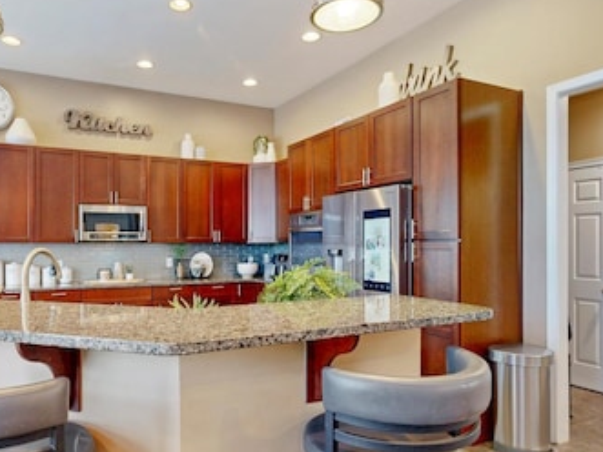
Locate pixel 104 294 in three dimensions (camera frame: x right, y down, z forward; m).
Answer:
(-2.03, 0.70, 4.38)

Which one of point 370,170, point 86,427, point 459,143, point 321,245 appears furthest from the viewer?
point 321,245

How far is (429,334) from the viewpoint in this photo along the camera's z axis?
3.21m

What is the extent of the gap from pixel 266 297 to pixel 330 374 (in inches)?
31.5

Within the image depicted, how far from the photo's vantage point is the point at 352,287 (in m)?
2.13

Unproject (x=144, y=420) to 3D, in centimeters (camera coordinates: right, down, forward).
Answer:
(-47, 58, 128)

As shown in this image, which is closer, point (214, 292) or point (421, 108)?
point (421, 108)

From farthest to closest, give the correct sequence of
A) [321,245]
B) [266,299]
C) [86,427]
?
1. [321,245]
2. [266,299]
3. [86,427]

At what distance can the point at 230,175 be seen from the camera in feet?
18.2

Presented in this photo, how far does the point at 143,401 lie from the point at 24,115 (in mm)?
4468

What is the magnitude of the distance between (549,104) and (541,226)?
79 cm

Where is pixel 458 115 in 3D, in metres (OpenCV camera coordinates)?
(0.96, -0.69, 3.09)

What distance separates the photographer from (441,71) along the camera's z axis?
152 inches

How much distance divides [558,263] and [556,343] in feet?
1.71

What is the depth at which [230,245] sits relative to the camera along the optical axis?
585cm

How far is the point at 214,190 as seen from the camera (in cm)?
540

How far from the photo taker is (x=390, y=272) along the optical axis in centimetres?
337

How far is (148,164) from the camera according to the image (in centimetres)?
497

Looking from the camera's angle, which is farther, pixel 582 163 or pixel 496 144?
pixel 582 163

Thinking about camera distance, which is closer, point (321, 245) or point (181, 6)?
point (181, 6)

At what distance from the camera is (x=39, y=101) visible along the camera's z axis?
4629 mm

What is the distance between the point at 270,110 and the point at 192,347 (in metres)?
5.52

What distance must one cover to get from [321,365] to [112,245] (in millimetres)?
4156
